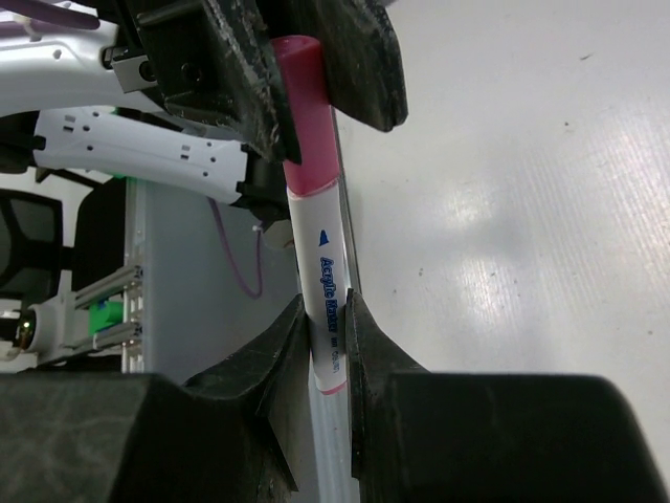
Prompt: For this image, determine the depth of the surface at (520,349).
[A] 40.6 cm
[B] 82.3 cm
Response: A

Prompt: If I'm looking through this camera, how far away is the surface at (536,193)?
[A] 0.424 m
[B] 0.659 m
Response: A

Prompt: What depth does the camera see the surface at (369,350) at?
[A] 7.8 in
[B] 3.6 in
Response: B

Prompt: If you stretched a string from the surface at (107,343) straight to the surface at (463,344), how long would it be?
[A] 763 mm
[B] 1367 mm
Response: A

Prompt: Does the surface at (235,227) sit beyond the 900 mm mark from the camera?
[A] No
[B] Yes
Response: A

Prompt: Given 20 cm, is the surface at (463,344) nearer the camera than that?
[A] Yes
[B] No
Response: B

